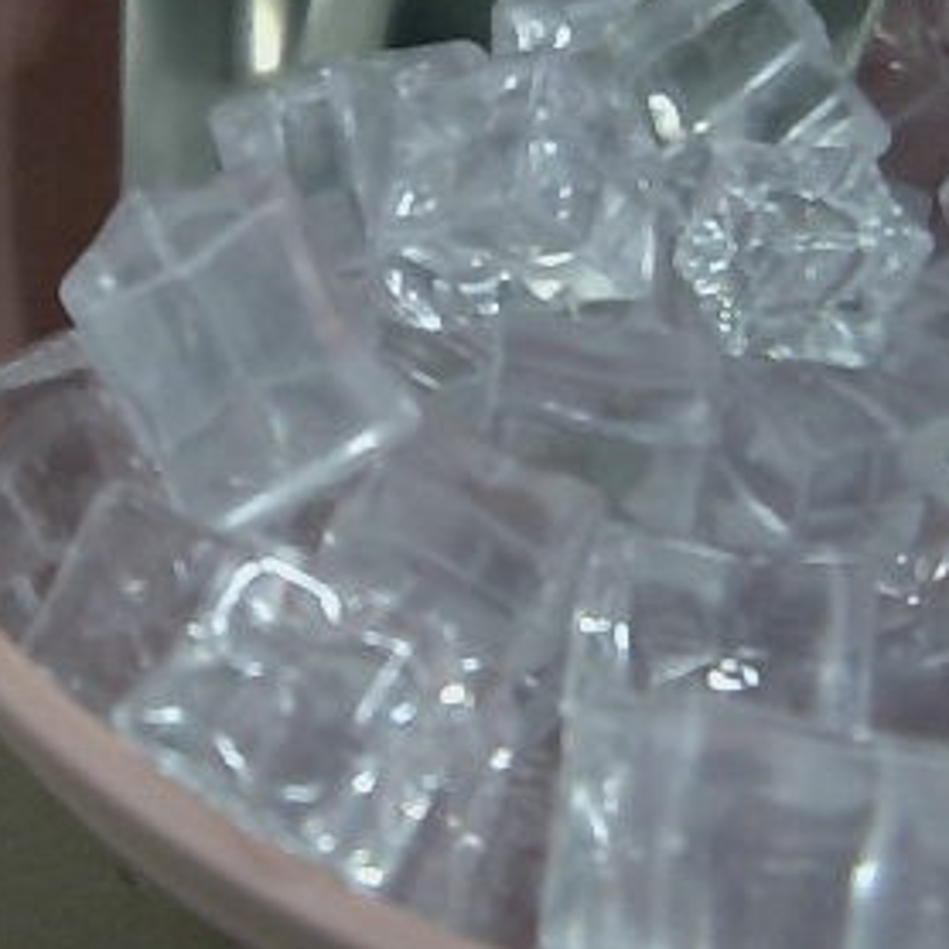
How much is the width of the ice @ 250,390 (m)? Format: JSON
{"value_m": 0.021}
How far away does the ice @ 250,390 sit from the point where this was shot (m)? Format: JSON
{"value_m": 0.144}
